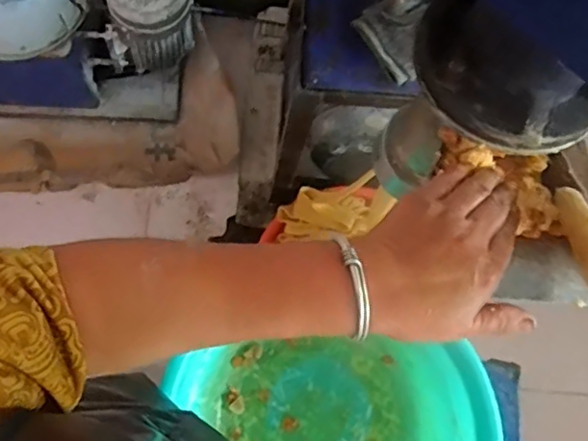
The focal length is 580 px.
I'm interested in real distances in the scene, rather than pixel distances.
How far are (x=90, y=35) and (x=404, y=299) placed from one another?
1035 millimetres

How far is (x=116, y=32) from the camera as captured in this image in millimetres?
1158

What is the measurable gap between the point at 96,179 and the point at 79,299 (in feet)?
3.75

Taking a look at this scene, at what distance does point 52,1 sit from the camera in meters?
1.01

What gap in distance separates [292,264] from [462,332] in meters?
0.12

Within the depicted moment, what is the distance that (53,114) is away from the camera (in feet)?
4.60

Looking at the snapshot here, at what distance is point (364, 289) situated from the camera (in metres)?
0.37

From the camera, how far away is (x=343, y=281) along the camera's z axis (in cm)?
36.7

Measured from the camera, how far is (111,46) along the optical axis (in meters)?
1.19

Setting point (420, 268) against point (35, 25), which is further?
point (35, 25)

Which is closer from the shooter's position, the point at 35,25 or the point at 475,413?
the point at 475,413

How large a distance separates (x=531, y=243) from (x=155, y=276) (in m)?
0.28

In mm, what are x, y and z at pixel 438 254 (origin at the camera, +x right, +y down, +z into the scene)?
(90, 21, 381)

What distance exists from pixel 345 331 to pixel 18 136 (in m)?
1.28

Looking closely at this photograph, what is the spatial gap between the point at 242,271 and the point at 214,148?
1.03m

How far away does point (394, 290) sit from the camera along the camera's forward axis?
36.7cm

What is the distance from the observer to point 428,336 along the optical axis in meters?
0.39

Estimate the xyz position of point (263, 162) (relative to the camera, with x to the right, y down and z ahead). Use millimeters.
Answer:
(-80, -146, 1423)

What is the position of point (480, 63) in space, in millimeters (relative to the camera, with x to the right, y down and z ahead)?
(126, -108, 400)

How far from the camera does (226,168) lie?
53.76 inches

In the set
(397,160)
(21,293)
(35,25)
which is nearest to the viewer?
(21,293)

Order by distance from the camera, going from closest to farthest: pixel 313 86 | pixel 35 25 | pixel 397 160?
pixel 397 160, pixel 313 86, pixel 35 25

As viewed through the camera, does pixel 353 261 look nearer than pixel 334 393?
Yes
